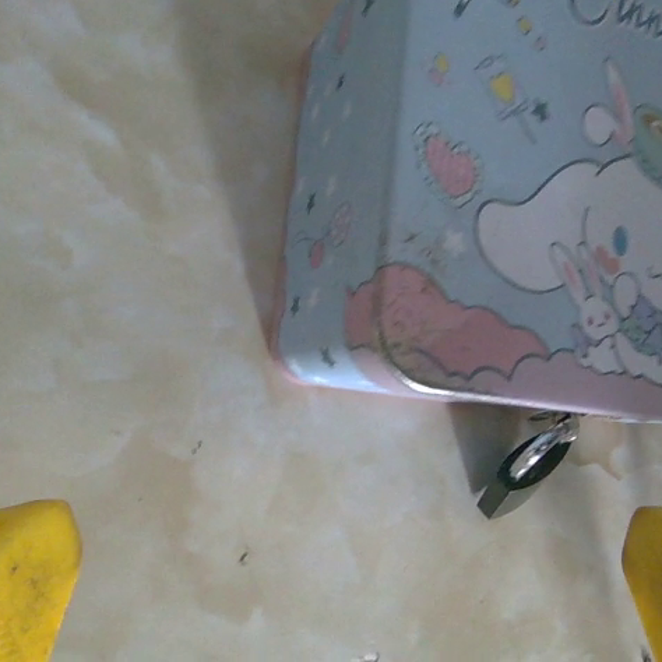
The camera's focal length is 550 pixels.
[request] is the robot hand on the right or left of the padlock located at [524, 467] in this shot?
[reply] left
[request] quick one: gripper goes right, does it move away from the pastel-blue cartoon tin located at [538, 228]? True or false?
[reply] false
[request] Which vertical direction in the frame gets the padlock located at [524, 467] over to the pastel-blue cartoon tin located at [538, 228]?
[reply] up
